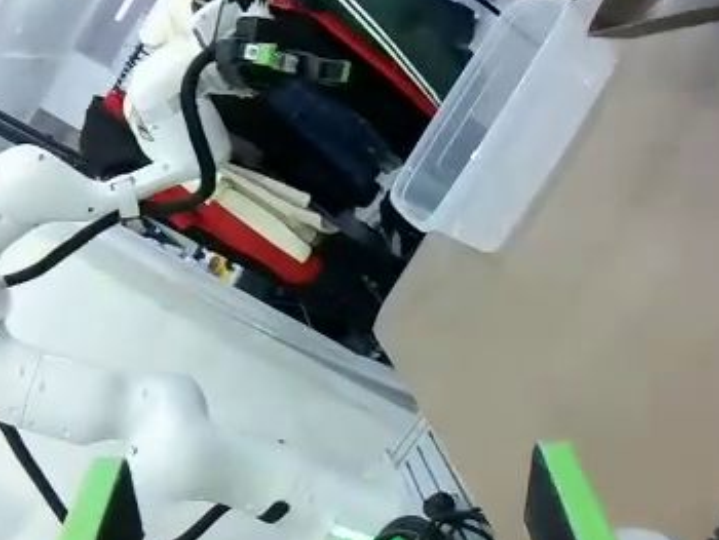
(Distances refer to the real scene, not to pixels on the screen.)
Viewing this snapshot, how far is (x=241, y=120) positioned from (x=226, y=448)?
49.24 inches

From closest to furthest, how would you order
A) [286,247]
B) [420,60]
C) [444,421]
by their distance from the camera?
[444,421] < [420,60] < [286,247]

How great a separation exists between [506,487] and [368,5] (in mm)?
1513

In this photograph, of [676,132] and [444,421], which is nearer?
[676,132]

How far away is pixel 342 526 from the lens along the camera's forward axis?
98.3cm

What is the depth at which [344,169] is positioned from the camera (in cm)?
206.7

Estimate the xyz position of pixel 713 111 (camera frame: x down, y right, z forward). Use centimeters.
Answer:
(-14.5, 33.2, 63.0)

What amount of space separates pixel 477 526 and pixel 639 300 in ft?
1.32

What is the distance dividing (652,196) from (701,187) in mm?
64

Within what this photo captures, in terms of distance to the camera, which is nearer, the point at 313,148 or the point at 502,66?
the point at 502,66

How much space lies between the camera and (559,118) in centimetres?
82.4

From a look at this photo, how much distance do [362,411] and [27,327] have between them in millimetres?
977

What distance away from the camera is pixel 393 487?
107.1cm

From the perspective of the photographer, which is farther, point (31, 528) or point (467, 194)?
point (31, 528)

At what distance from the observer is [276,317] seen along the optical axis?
2411 millimetres

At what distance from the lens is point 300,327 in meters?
2.48

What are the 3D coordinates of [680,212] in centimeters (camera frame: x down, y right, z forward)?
(-4.9, 28.3, 61.0)

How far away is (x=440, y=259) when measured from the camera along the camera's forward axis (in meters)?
1.03

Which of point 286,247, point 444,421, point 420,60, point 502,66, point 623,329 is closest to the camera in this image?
point 623,329

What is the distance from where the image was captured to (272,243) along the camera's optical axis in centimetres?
216.3

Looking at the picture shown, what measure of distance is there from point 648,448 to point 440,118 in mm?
595

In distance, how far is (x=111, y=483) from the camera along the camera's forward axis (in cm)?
14.2

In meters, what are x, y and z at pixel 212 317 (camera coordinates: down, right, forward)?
(0.135, -0.417, 2.085)
